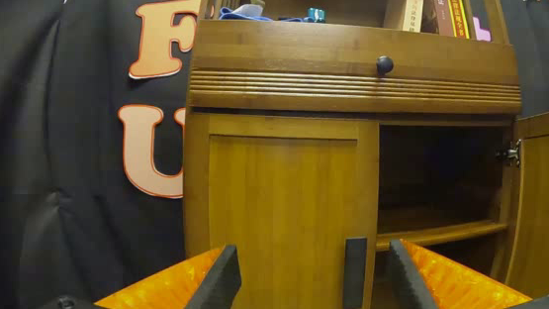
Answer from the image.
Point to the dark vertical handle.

(354, 271)

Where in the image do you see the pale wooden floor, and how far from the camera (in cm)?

not in this picture

